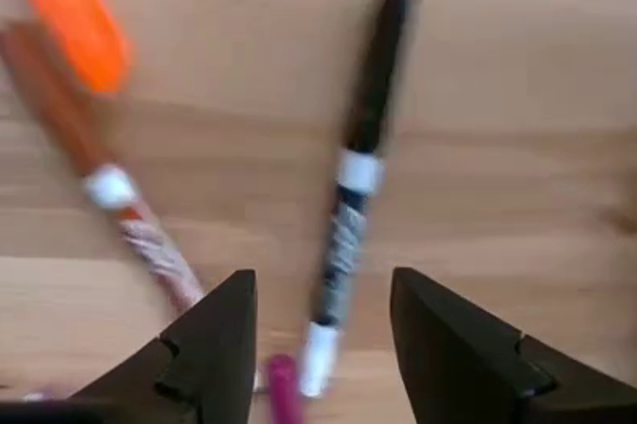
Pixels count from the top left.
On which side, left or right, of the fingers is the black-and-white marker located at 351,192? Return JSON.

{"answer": "right"}

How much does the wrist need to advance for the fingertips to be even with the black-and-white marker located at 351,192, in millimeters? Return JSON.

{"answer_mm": 59}

